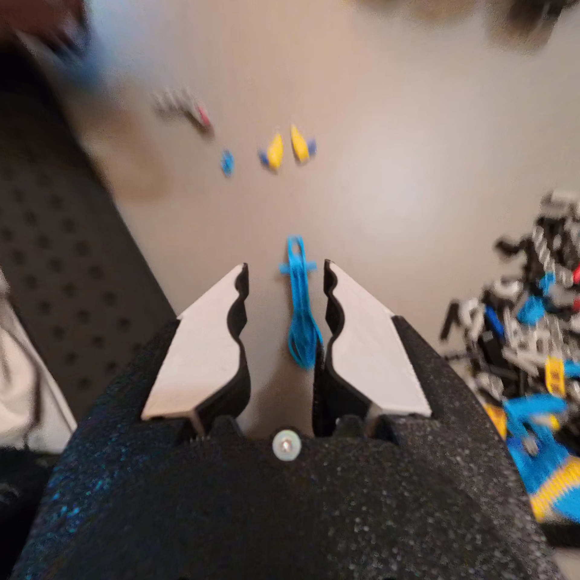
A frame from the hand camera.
Q1. distance between the blurred grey strip near (182,106) and the black perforated board near (56,244)? No need to be exact. Spell it out.
A1. One hundred forty-six millimetres.

Q2. Tell me how far into the scene the spot at (37,180) sits, measured from the camera. No need to be exact. Spell it out.
A2. One hundred eighty-four millimetres.

Q3. Measure the spot at (409,444) to the spot at (120,64), straight line. No need to be exact. Spell it out.
A3. Three hundred seventeen millimetres.

Q4. the depth at the blurred grey strip near (182,106)? No need to be exact. Spell it out.
A4. One hundred ninety-nine millimetres.

Q5. If you measured from the camera, would the spot at (134,443) or the spot at (120,64) be closer?
A5. The spot at (134,443).

Q6. 75 millimetres — is the black perforated board near (56,244) closer than that to the camera? Return a boolean.
A6. False

